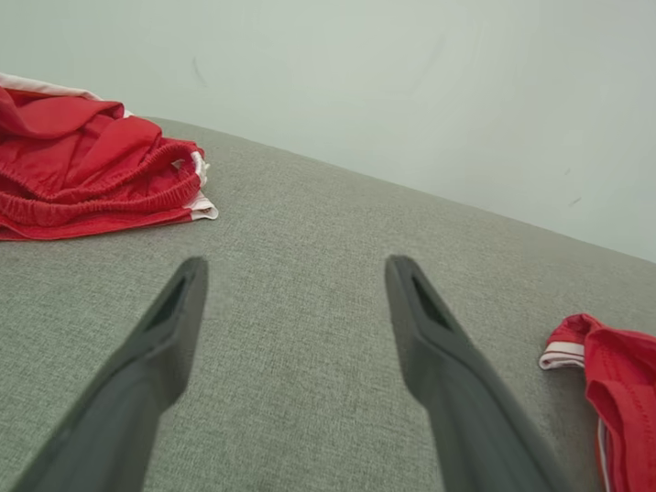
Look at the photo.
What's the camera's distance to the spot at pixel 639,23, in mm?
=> Maybe 529 mm.
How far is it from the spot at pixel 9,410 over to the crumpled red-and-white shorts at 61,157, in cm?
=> About 16.5 cm apart.
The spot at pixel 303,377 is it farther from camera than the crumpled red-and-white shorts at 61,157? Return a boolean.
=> False
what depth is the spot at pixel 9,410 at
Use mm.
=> That's 175 mm.
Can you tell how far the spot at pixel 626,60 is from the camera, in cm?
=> 54.8 cm.
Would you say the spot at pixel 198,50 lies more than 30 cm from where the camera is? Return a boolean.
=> True
